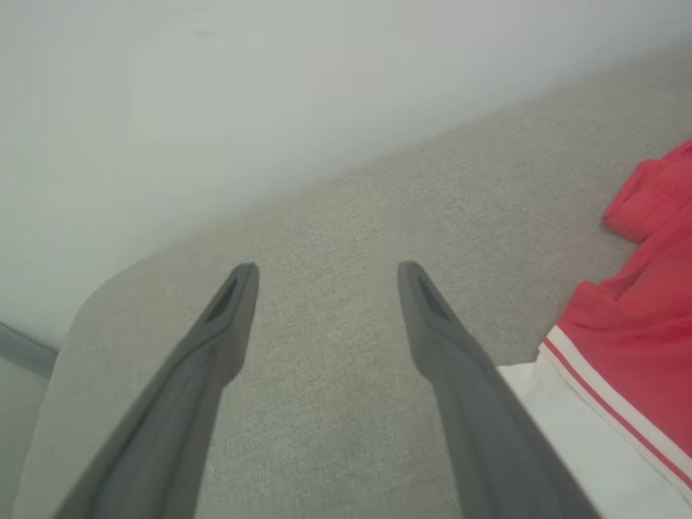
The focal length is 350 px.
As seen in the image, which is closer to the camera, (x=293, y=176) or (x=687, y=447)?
(x=687, y=447)

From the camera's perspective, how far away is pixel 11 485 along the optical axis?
56.3 centimetres

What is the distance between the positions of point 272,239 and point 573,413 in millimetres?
295

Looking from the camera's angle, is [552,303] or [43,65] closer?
[552,303]

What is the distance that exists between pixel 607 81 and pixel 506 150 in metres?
0.175

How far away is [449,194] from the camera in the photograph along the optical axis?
34.4 cm

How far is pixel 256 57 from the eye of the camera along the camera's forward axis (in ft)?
1.438

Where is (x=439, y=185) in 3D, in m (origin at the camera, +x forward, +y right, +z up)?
(0.358, 0.094, 0.075)

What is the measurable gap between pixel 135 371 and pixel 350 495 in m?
0.224

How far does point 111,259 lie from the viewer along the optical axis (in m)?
0.604

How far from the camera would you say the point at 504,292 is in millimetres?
263

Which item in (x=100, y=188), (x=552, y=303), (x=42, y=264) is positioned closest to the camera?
(x=552, y=303)

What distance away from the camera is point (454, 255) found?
0.294 meters

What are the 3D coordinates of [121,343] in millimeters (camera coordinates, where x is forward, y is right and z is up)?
(348, -225, -84)

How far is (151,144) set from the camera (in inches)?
18.98

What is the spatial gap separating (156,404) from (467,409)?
0.057m

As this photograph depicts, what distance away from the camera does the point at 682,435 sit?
17.8 centimetres

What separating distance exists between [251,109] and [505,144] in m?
0.332

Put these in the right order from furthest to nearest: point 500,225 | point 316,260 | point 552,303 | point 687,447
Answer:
point 316,260 → point 500,225 → point 552,303 → point 687,447

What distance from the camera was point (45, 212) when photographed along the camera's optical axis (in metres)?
0.511

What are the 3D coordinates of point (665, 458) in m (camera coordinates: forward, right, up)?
(0.181, 0.169, -0.105)

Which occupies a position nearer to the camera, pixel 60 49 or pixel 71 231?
pixel 60 49

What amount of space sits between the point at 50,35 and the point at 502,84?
0.609m
